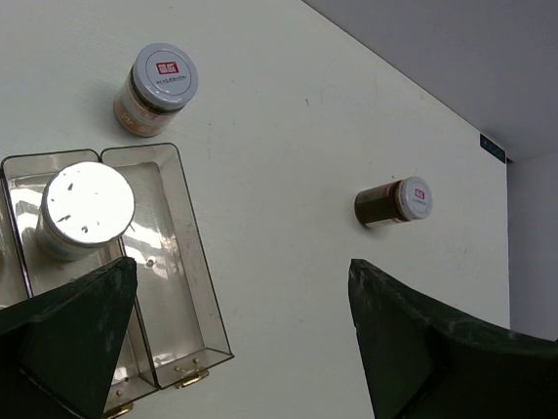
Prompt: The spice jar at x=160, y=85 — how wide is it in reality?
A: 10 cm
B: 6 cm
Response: B: 6 cm

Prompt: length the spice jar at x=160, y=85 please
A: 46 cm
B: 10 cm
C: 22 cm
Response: B: 10 cm

